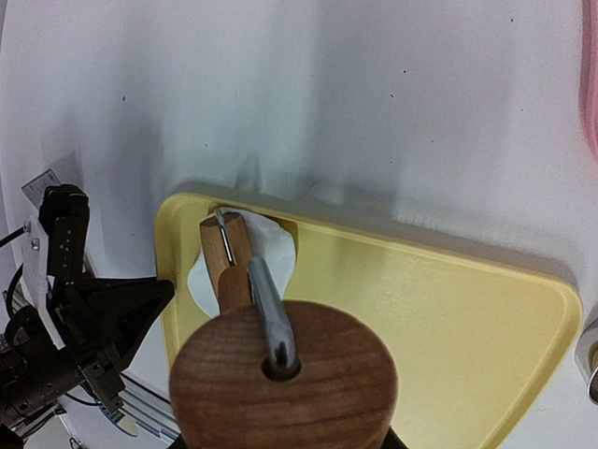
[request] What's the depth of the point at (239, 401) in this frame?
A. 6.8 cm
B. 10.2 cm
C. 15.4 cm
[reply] A
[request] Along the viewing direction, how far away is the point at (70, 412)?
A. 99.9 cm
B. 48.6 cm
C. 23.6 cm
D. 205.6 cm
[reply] B
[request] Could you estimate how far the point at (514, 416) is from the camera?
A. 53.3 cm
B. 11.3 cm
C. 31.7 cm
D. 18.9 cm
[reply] D
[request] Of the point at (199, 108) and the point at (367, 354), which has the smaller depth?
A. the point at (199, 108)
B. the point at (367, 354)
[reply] B
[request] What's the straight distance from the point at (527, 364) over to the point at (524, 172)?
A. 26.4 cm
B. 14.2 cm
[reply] B
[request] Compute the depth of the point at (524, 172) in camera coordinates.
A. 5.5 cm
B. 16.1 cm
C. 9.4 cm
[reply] B
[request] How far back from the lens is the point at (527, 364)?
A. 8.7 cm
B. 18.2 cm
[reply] B
